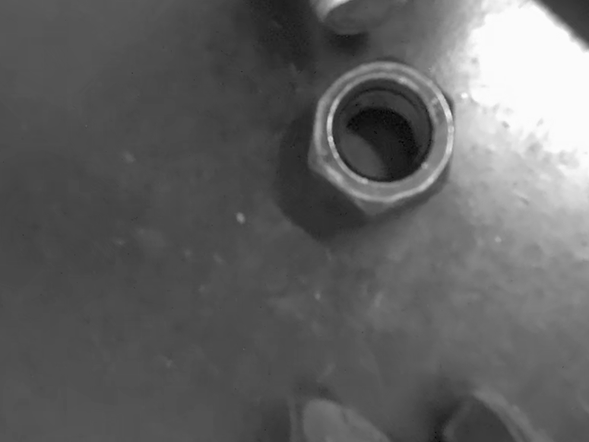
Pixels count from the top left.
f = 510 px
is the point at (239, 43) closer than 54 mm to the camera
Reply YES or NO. NO.
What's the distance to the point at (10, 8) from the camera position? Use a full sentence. Looking through the camera, the point at (10, 8) is about 95 mm away.
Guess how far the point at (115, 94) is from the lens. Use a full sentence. The point at (115, 94) appears at a camera distance of 91 mm.
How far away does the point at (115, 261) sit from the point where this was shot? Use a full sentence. As far as I can tell, the point at (115, 261) is 88 mm from the camera.
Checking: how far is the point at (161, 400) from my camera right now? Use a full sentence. The estimated depth of the point at (161, 400) from the camera is 86 mm.
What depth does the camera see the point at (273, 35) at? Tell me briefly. The depth of the point at (273, 35) is 90 mm.
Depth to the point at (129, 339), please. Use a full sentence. The range from the camera to the point at (129, 339) is 87 mm.
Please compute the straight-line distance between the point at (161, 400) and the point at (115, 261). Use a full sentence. In the real scene, the point at (161, 400) and the point at (115, 261) are separated by 22 mm, point to point.
